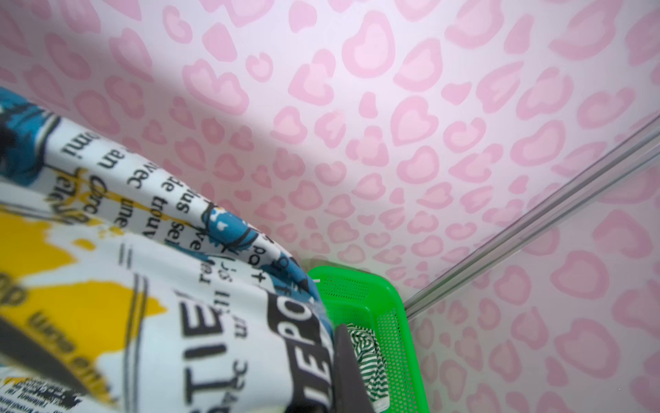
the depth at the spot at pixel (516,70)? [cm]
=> 30.4 cm.
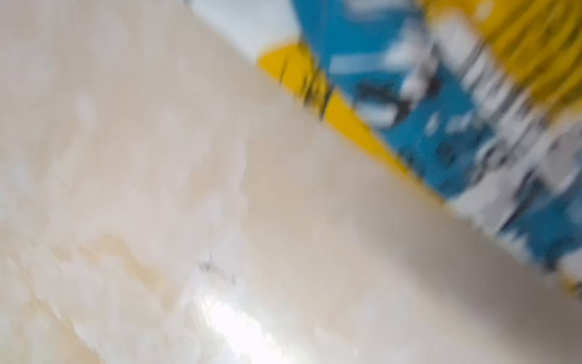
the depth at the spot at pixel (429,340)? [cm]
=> 15.1 cm.
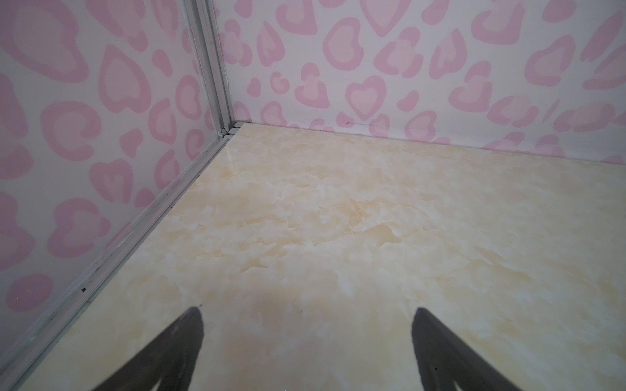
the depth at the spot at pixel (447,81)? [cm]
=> 37.1 cm.
